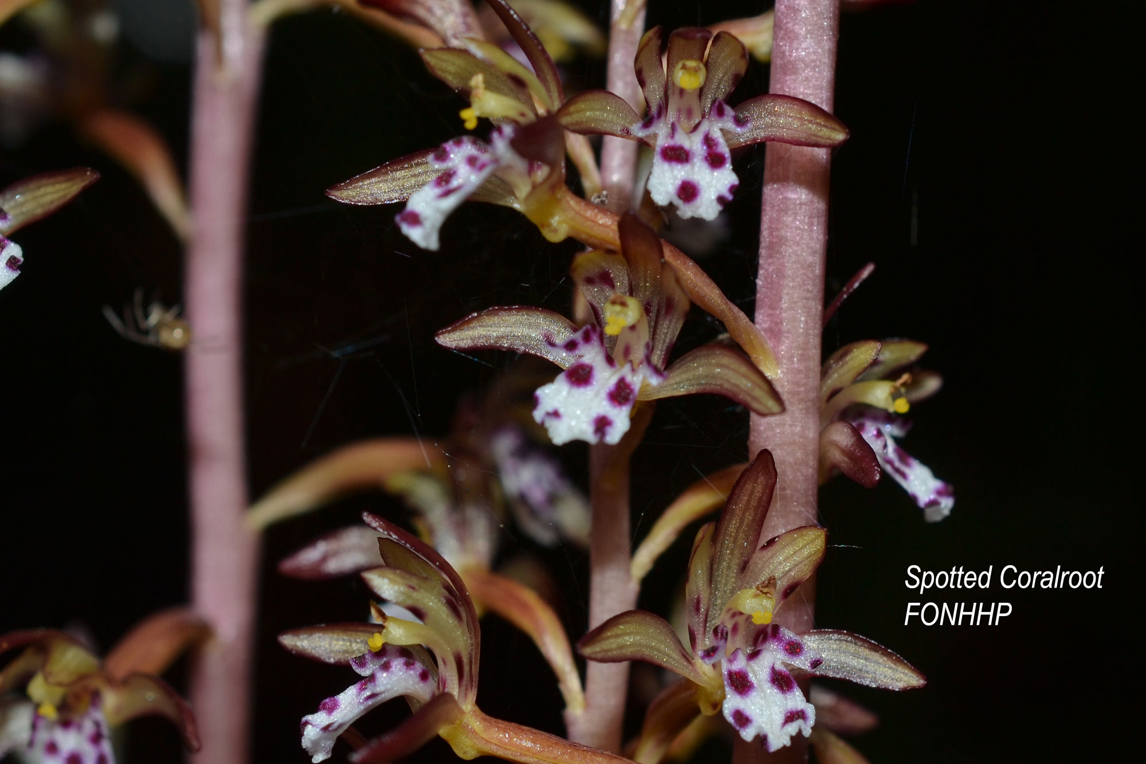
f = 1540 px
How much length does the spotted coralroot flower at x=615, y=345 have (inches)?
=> 0.6
